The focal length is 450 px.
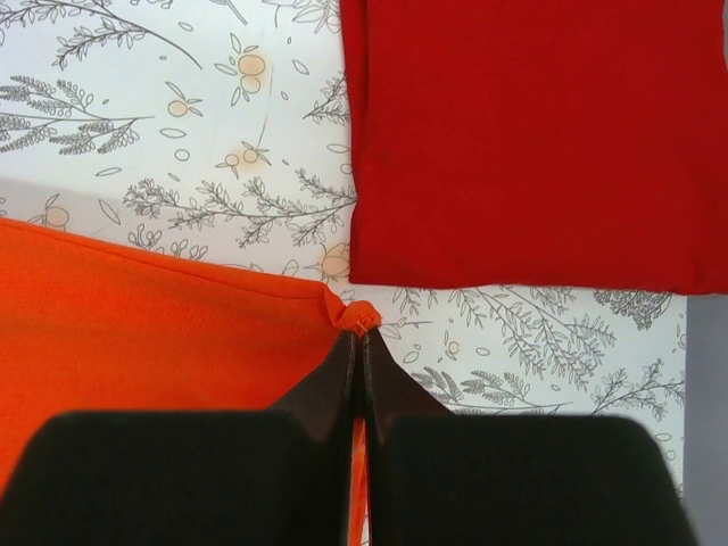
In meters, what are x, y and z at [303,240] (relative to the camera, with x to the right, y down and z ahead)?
(-0.030, -0.018, 0.219)

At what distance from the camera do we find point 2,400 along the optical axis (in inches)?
6.95

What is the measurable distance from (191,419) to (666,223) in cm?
27.6

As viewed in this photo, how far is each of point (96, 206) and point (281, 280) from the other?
0.094 meters

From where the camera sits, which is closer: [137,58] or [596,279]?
[137,58]

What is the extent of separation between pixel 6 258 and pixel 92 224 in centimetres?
3.6

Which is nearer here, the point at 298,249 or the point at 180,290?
the point at 180,290

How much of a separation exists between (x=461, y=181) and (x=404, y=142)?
34 mm

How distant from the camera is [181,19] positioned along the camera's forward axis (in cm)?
21.4

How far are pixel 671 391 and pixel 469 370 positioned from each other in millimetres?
128

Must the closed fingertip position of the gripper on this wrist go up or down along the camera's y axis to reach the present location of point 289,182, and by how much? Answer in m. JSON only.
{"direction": "up", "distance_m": 0.066}

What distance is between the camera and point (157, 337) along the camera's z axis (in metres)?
0.181

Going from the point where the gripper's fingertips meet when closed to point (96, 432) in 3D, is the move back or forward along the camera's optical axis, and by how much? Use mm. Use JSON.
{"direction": "back", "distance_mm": 116}

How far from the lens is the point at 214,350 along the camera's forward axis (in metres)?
0.185

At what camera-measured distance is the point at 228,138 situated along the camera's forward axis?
0.704 feet

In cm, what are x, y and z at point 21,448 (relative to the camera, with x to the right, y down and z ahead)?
(-14.0, 7.0, 18.0)

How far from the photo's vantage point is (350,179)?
8.89 inches

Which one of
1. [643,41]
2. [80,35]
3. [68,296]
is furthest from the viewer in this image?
[643,41]

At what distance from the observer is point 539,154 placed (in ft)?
0.749

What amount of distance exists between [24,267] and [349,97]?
0.160 meters

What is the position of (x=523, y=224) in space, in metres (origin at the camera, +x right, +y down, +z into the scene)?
(0.080, -0.027, 0.223)

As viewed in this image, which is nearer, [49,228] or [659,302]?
[49,228]

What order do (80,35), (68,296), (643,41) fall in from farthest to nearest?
(643,41)
(80,35)
(68,296)

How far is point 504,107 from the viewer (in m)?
0.225

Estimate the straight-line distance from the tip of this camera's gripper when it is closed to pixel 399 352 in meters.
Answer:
0.079

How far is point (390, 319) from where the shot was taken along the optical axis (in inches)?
8.83

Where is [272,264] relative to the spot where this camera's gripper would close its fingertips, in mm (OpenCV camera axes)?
(-43, -26, 65)
